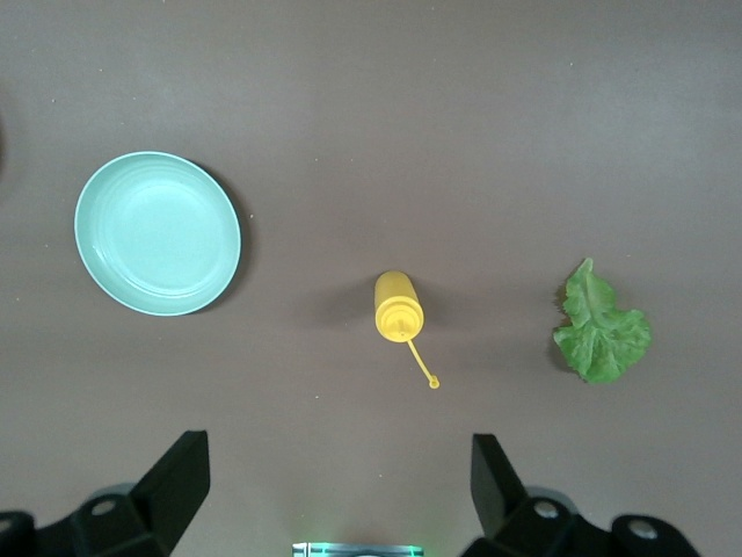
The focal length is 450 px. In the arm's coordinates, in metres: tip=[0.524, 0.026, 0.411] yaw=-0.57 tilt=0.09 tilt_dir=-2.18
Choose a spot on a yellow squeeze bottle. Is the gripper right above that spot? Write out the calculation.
Yellow squeeze bottle: pixel (400, 318)
Spot straight below the gripper: (363, 261)
Gap right in the image ≈ 0.038 m
Gap up in the image ≈ -0.031 m
Image right, in the arm's axes = (cos(yaw), sin(yaw)) = (cos(-0.57), sin(-0.57)) = (0.842, -0.540)
Image up, in the arm's axes = (-sin(yaw), cos(yaw)) = (0.540, 0.842)
Move = gap right × image right + gap up × image up = 0.038 × (0.842, -0.540) + (-0.031) × (0.540, 0.842) = (0.015, -0.047) m
Goal = tip + move = (0.524, 0.026) + (0.015, -0.047) = (0.539, -0.021) m
Length of the move = √(0.015² + (-0.047)²) = 0.049 m
Lined up (within 0.02 m)? 0.049 ≥ 0.02, so no
